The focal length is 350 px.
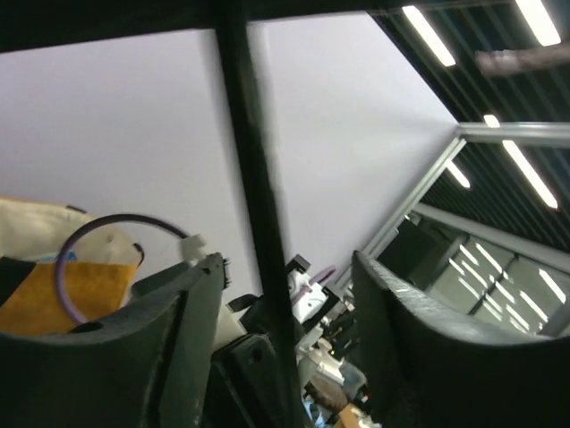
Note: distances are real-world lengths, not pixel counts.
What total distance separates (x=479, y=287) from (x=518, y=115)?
8.714ft

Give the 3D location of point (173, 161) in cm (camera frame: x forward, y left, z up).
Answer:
(73.3, 23.3, 10.9)

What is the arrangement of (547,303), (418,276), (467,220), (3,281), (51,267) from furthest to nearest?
(467,220) → (547,303) → (418,276) → (51,267) → (3,281)

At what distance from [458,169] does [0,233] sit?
4.07 meters

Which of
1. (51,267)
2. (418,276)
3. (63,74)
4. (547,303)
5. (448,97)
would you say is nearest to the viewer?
(51,267)

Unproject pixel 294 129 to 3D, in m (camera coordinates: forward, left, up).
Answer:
(0.789, -0.022, 0.190)

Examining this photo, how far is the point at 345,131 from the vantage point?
824 millimetres

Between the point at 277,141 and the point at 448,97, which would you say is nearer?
the point at 277,141

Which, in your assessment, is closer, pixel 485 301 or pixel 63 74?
pixel 63 74

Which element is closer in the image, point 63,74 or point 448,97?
point 63,74

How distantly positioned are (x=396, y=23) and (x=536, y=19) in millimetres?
989

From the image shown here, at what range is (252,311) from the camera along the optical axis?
0.31 metres

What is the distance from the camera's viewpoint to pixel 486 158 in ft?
10.92

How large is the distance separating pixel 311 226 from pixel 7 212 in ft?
1.92

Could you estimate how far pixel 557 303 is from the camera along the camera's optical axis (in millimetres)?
3682

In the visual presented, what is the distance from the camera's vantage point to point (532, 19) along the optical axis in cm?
175.4

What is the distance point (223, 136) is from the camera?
74.9cm

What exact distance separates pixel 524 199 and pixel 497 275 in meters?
1.31

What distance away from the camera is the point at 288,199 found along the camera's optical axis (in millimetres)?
824

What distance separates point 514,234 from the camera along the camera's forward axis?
13.205ft

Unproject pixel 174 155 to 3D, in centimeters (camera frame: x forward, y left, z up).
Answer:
(73.1, 22.9, 12.2)

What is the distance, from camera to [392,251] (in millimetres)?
1048

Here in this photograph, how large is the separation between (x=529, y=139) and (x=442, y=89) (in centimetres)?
233.1
